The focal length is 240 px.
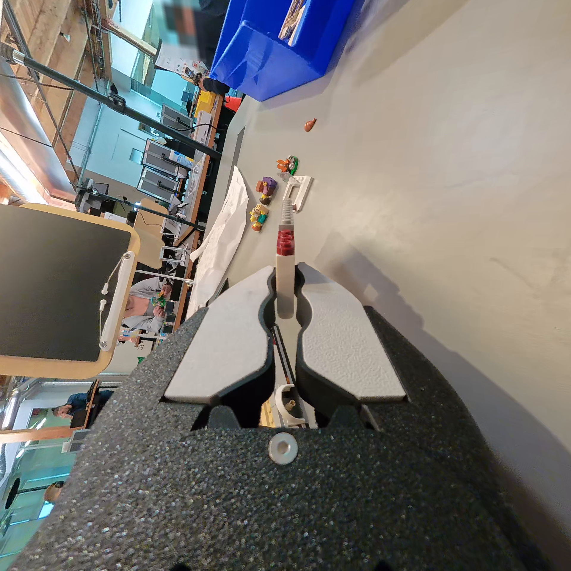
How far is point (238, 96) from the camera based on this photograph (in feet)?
10.700

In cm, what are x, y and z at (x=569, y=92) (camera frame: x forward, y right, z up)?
(10.3, 12.3, 8.3)

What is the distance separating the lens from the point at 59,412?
15.483 ft

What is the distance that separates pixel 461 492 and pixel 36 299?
68.4 cm

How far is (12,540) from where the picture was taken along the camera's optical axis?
164.21 inches

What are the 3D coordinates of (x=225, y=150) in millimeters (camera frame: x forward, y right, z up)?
(692, -172, 390)

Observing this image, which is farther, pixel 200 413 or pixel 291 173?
pixel 291 173

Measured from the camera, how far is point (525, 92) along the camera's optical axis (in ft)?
0.384

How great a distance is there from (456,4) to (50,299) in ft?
2.314

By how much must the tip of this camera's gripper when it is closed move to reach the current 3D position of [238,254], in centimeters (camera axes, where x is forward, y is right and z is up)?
(26.3, -7.9, 4.3)

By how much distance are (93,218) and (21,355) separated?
302 millimetres

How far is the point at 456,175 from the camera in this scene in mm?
135

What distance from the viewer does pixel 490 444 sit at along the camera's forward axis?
3.95 inches

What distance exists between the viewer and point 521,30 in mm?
124

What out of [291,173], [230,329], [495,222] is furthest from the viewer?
[291,173]

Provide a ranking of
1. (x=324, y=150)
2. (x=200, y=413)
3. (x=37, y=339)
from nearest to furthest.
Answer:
1. (x=200, y=413)
2. (x=324, y=150)
3. (x=37, y=339)

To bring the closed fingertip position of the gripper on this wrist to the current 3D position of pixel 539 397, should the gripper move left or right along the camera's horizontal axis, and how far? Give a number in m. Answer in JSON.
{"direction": "right", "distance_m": 0.098}

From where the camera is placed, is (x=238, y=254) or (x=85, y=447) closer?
(x=85, y=447)

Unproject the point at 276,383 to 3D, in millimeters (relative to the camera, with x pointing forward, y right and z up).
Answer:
(224, -8, -91)

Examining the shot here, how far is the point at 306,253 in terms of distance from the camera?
243 mm

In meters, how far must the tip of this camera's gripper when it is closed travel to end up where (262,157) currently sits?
0.347

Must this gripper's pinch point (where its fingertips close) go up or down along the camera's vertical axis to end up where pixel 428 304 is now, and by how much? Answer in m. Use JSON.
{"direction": "down", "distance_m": 0.020}

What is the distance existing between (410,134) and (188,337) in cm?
19.3

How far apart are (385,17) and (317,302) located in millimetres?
288

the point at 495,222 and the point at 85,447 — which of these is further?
the point at 495,222

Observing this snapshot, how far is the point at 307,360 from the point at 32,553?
0.207 feet

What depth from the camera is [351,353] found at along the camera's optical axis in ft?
0.248
